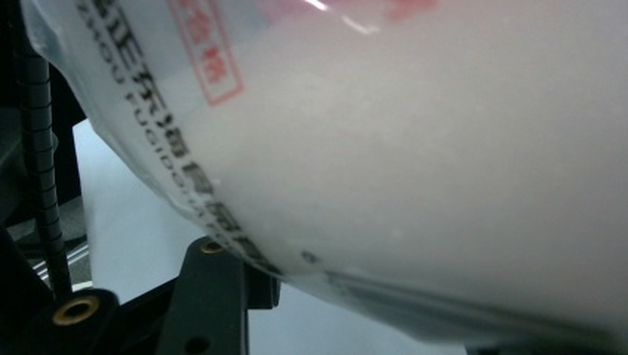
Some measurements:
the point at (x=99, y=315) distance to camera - 63 mm
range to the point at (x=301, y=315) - 151 mm
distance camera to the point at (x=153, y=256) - 194 mm
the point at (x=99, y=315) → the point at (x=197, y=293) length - 19 mm
